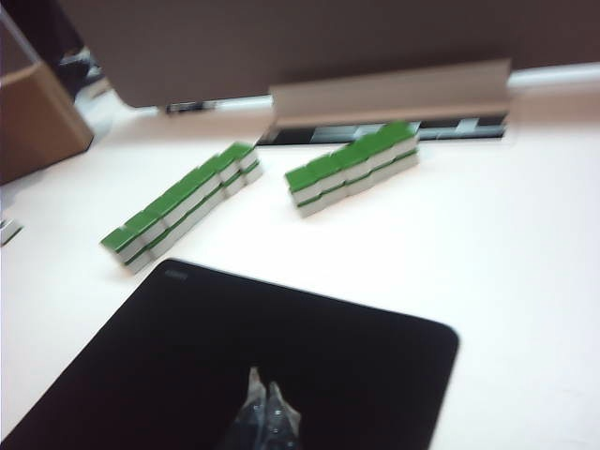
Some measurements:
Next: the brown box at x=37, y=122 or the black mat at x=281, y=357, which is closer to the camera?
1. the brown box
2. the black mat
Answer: 2. the black mat
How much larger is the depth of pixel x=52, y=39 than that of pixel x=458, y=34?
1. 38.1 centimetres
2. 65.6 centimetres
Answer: 2. 65.6 centimetres
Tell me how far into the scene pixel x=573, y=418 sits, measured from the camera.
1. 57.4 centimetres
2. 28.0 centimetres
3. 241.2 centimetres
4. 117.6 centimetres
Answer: 2. 28.0 centimetres
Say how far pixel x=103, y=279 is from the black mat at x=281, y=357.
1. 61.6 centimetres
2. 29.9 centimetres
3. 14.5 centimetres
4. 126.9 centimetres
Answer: 2. 29.9 centimetres
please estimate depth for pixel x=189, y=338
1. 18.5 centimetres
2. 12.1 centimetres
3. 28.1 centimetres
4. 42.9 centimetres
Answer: 4. 42.9 centimetres
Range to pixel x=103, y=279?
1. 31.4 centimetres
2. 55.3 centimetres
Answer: 2. 55.3 centimetres
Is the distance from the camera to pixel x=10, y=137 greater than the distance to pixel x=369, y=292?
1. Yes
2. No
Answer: 1. Yes
